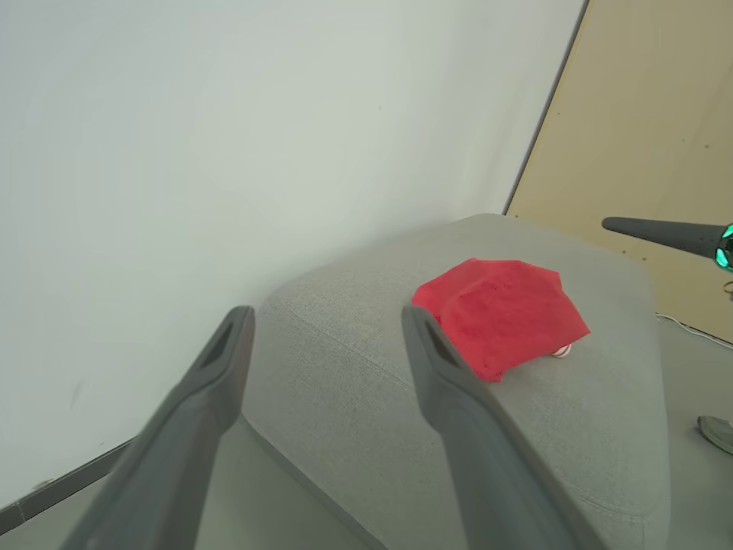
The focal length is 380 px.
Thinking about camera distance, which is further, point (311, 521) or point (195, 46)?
point (311, 521)

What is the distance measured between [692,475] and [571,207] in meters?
1.180

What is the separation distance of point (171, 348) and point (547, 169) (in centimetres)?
176.5

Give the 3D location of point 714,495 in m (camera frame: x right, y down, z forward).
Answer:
(0.791, 0.502, 0.873)

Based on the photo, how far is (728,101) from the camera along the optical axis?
4.619 ft

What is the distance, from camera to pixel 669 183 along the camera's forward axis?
1.578m

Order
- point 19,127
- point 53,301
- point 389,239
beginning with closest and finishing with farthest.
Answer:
point 19,127 < point 53,301 < point 389,239

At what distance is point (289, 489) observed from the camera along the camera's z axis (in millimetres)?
643

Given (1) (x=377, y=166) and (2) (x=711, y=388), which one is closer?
(1) (x=377, y=166)

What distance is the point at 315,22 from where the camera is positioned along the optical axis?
0.521m

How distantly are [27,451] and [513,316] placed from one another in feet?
2.106

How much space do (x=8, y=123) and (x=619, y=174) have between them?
77.61 inches

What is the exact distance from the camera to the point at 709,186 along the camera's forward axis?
1514 mm

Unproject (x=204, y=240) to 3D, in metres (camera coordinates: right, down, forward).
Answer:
(-0.240, -0.051, 0.535)

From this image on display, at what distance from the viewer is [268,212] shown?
0.617 meters

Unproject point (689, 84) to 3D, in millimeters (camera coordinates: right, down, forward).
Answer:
(1240, -732, 1449)

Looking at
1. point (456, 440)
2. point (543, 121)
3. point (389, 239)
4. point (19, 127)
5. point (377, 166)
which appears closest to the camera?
point (456, 440)

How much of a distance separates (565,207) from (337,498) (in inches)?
67.57

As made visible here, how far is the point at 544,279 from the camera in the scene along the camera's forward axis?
43.2 centimetres

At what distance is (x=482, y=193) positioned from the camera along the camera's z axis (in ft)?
5.219

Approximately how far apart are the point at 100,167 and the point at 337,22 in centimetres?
40.7

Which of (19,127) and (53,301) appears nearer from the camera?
(19,127)

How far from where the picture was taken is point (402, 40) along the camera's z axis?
696 millimetres
